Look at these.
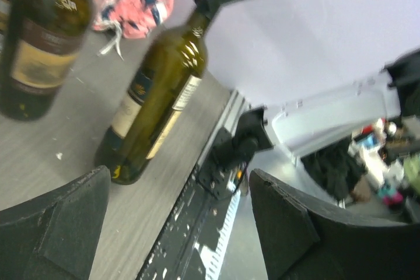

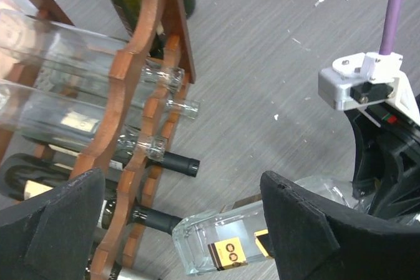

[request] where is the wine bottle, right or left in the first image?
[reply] left
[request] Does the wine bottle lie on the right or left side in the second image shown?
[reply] left
